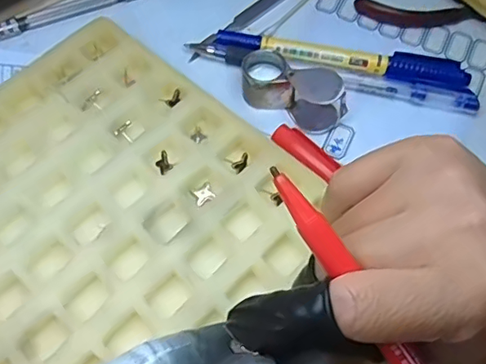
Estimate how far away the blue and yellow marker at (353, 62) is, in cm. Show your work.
Edges: (206, 38), (470, 76)
True span across the view ≈ 15.3 cm
Span in pixels = sqrt((470 - 206)^2 + (76 - 38)^2) = 267 px
Focal length ≈ 530 px
Distance = focal length * true span / span in pixels = 530 * 15.3 / 267 = 30.4 cm
